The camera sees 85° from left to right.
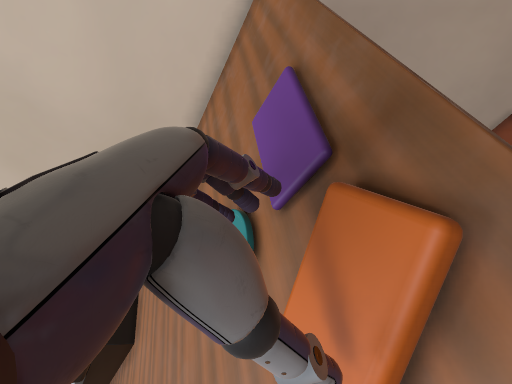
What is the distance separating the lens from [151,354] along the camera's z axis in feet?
2.025

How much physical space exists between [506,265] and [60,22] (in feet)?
2.144

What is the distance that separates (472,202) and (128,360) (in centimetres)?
96.1

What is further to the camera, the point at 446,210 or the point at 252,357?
the point at 446,210

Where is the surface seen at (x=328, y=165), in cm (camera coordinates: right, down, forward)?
(6.3, -2.3, 24.6)

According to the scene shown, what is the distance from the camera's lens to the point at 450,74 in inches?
28.02

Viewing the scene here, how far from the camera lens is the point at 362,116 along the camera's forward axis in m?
0.223

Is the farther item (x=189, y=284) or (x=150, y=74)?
(x=150, y=74)

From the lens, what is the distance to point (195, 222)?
82mm

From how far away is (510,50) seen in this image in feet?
2.282

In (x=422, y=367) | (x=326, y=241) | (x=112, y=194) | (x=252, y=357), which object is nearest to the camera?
(x=112, y=194)

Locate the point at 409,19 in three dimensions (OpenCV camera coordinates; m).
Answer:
(0.323, -0.363, 0.592)

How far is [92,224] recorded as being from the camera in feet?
0.197

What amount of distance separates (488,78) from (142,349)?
1132 mm

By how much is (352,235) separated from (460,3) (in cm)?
69.4

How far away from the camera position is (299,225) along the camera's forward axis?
0.864 feet

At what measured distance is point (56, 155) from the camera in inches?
25.92

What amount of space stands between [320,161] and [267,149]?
0.093 m

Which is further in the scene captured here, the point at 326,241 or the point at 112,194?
the point at 326,241

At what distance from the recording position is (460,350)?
0.136 meters

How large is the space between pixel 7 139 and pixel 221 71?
48.5 centimetres

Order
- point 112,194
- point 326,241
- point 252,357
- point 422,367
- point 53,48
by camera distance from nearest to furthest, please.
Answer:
point 112,194
point 252,357
point 422,367
point 326,241
point 53,48

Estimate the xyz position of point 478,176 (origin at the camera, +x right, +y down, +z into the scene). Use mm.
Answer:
(114, -8, 145)
